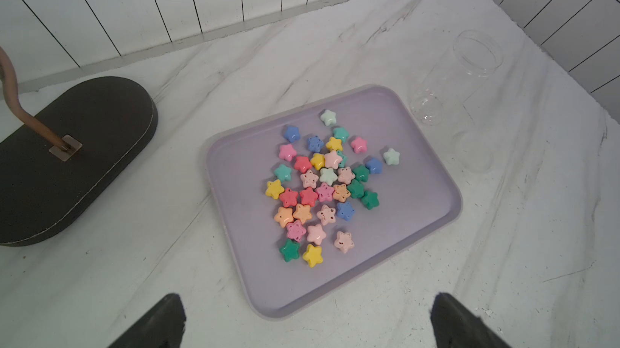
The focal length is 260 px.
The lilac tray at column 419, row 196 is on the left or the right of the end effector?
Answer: right
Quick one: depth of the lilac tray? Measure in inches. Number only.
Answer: 13.8
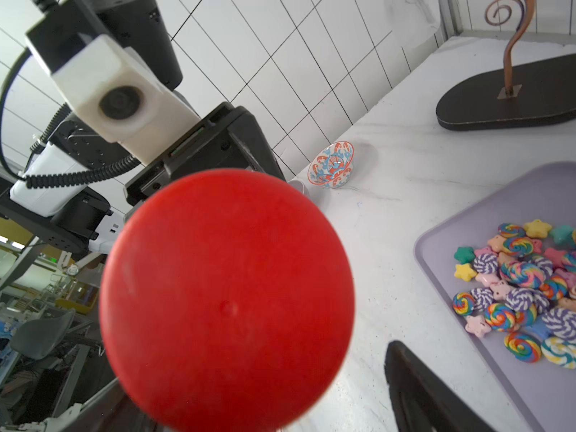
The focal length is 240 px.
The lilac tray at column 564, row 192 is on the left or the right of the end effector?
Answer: right
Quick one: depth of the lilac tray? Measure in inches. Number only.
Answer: 11.9
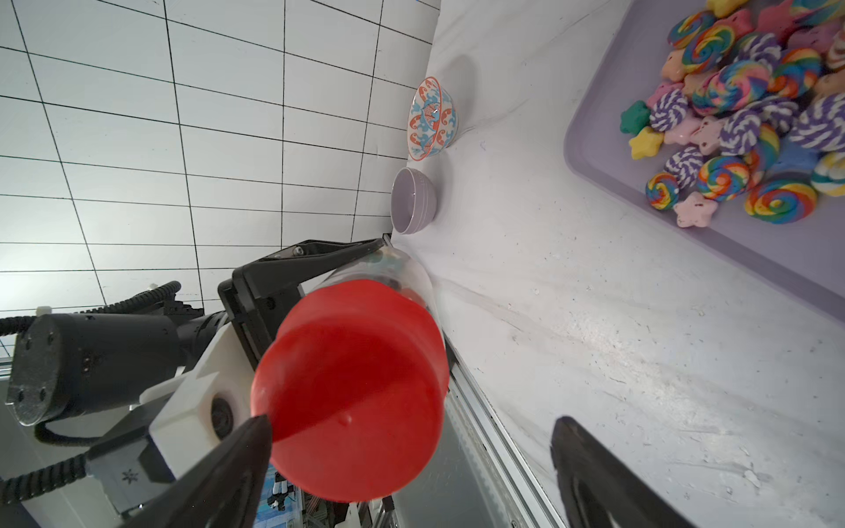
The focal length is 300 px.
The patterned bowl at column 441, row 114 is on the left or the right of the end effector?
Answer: right
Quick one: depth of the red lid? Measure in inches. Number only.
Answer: 3.5
